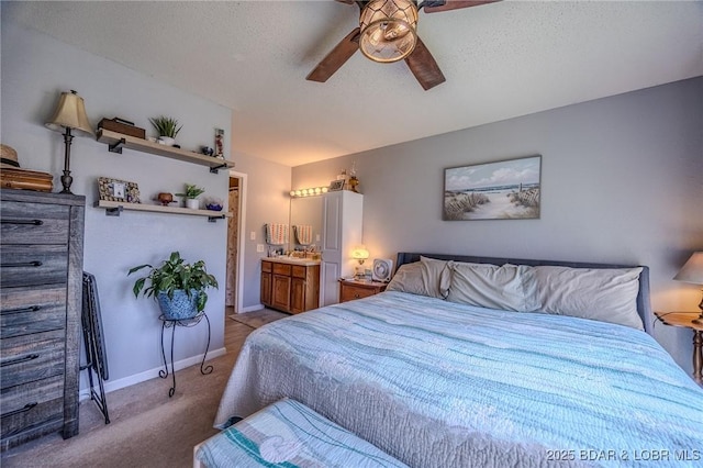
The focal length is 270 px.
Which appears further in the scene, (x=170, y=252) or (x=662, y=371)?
(x=170, y=252)

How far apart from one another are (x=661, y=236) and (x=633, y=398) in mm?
1966

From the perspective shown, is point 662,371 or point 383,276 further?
point 383,276

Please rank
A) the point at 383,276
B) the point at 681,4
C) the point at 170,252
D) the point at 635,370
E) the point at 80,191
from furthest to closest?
the point at 383,276
the point at 170,252
the point at 80,191
the point at 681,4
the point at 635,370

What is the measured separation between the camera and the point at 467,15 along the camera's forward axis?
1.58m

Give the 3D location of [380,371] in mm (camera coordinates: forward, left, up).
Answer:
(1106, -120, -568)

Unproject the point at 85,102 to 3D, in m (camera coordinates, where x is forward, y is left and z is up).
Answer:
(2.01, 2.00, 0.98)

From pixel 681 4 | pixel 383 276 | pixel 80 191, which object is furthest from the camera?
pixel 383 276

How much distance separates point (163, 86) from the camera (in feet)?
7.82

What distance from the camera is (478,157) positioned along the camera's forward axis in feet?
9.82

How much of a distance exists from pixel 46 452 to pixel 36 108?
214cm

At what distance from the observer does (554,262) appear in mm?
2488

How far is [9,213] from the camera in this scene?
142 centimetres

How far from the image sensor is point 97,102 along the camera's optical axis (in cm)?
206

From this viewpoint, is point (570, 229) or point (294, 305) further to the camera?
point (294, 305)

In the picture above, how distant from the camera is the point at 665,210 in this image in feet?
7.02

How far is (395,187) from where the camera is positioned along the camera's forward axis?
3.63 meters

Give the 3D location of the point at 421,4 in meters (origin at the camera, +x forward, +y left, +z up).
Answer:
(1.31, -0.34, 1.12)

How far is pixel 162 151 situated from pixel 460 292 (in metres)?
2.86

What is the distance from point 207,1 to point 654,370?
2.92 m

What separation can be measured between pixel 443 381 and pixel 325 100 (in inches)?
97.1

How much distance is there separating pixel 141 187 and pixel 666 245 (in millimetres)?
4303

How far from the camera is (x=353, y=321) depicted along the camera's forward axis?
1719 millimetres
